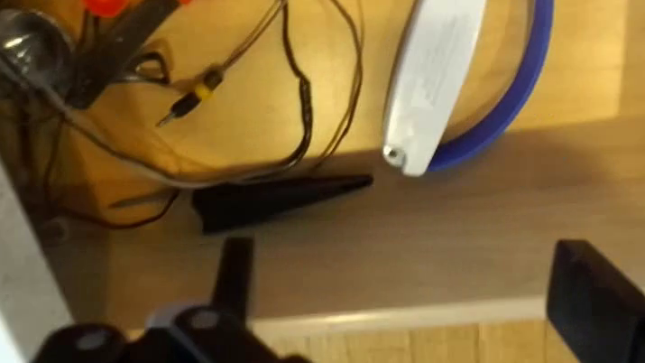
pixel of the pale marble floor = not in the image
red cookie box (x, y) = no red cookie box in view
